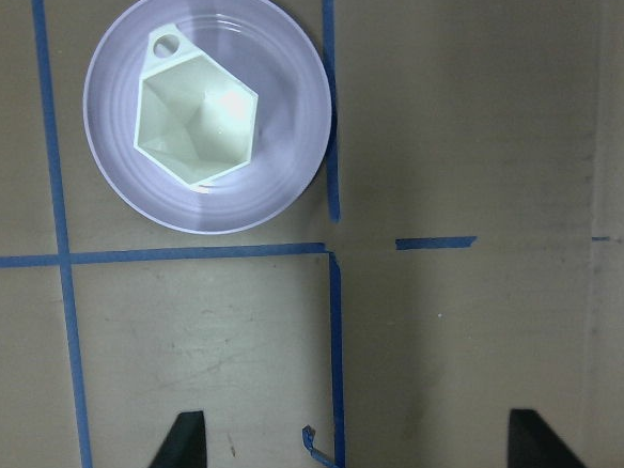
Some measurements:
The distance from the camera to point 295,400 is forty-seven centimetres.
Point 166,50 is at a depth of thirty-four centimetres.
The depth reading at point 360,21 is forty-two centimetres.
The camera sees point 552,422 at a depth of forty-eight centimetres.
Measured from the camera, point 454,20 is forty-two centimetres away.
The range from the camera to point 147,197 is forty-three centimetres.
